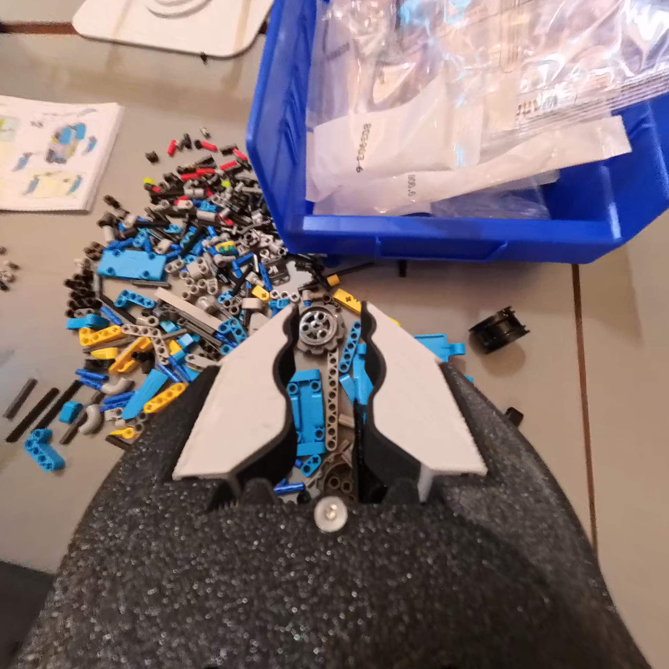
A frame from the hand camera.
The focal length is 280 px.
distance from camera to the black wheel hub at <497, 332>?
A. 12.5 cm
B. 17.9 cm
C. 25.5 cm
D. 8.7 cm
B. 17.9 cm
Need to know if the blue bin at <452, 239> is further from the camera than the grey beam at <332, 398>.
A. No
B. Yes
A. No
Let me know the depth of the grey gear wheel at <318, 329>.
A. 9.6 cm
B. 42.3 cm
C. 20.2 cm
C. 20.2 cm
